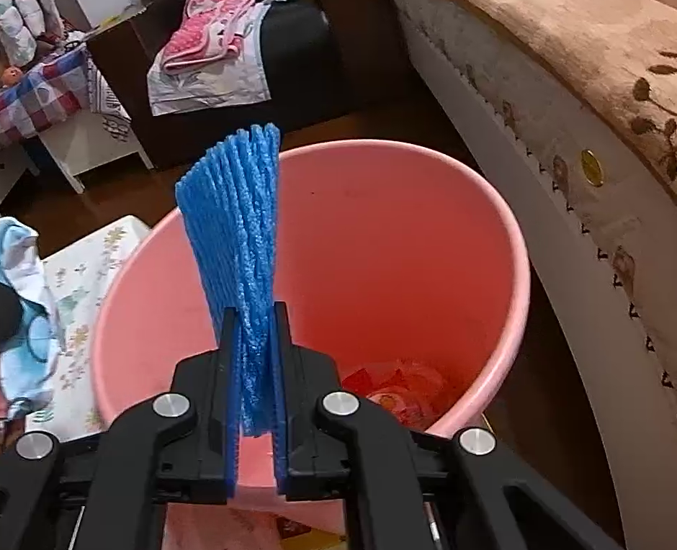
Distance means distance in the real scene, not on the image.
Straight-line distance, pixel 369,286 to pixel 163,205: 1152 millimeters.
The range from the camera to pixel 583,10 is 368 millimeters.
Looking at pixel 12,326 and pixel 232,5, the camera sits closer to pixel 12,326.
